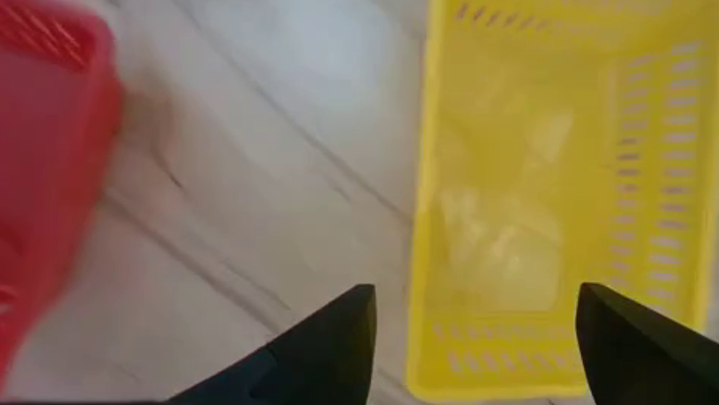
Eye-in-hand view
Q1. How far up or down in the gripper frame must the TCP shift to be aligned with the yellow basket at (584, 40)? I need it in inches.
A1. Up: 2.1 inches

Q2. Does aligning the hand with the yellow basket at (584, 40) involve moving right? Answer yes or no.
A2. Yes

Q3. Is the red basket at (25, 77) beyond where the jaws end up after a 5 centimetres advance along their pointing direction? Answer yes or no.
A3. Yes

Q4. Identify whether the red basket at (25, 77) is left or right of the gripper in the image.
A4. Left

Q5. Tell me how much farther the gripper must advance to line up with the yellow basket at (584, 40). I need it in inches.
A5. Approximately 4.9 inches

